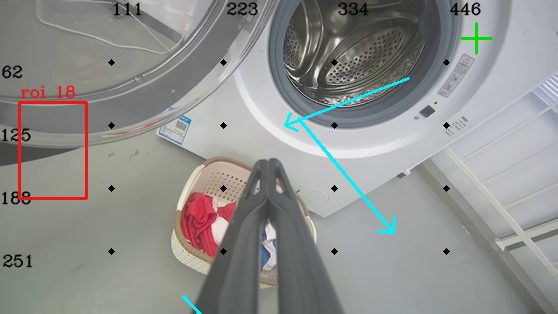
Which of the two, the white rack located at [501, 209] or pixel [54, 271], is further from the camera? the white rack located at [501, 209]
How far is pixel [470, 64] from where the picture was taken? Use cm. approx. 38.8 centimeters
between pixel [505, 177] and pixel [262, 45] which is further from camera pixel [505, 177]
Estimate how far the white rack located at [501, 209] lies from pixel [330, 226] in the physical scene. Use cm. approx. 149.2 centimeters
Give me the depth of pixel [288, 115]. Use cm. approx. 52.1 centimeters
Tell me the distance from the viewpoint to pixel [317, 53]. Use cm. approx. 77.2 centimeters
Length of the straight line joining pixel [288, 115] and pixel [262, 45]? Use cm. approx. 16.7 centimeters
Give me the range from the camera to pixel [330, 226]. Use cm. approx. 78.7 centimeters
